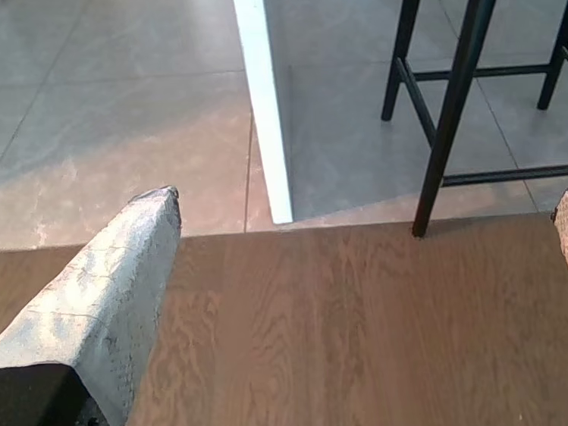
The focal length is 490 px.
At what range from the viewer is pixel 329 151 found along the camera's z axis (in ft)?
3.825

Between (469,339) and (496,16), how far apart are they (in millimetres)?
1158

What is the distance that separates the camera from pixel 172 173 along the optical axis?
1.165m

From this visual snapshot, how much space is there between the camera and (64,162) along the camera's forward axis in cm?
121.9

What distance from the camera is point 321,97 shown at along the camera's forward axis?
51.85 inches

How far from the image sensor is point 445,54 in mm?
1402

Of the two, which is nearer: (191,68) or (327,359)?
(327,359)

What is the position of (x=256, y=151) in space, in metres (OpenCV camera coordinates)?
(-0.063, -0.145, 1.194)

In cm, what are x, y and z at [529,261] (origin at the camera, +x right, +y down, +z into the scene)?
(47.2, 9.4, 90.9)

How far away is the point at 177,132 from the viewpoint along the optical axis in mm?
1270

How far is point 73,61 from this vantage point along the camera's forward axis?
60.86 inches

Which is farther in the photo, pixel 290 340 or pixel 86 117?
pixel 86 117

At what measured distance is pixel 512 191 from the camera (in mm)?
1030

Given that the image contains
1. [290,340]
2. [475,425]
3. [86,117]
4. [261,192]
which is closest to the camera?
[475,425]

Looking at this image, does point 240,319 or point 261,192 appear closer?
point 240,319

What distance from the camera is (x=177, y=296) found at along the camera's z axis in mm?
945

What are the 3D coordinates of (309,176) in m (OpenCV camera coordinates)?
(0.058, -0.083, 1.117)

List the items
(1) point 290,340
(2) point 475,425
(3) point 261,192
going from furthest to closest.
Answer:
(3) point 261,192
(1) point 290,340
(2) point 475,425

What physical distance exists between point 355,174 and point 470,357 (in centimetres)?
47.5

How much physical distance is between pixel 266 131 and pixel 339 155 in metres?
0.348

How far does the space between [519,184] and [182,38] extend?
43.54 inches

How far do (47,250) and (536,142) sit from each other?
1.108m

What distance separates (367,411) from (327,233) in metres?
0.366
